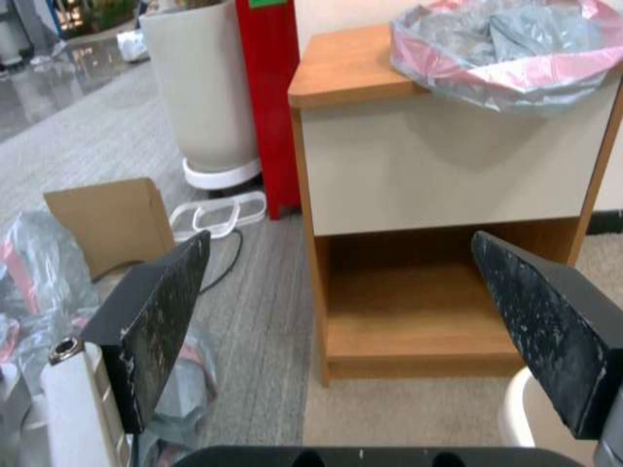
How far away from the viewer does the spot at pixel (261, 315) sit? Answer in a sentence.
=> The z-distance from the camera to the spot at pixel (261, 315) is 77.8 cm.
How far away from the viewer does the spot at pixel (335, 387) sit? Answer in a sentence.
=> The z-distance from the camera to the spot at pixel (335, 387) is 62.6 cm.
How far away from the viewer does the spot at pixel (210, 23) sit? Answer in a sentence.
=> The z-distance from the camera to the spot at pixel (210, 23) is 89.6 cm.
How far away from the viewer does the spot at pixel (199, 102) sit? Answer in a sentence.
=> The z-distance from the camera to the spot at pixel (199, 102) is 98.4 cm.
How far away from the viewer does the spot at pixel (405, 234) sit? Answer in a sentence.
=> The z-distance from the camera to the spot at pixel (405, 234) is 79.8 cm.
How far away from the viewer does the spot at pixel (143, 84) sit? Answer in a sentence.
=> The z-distance from the camera to the spot at pixel (143, 84) is 271.6 cm.
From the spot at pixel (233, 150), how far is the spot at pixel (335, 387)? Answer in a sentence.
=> A straight line from the spot at pixel (233, 150) to the spot at pixel (335, 387) would be 70.6 cm long.
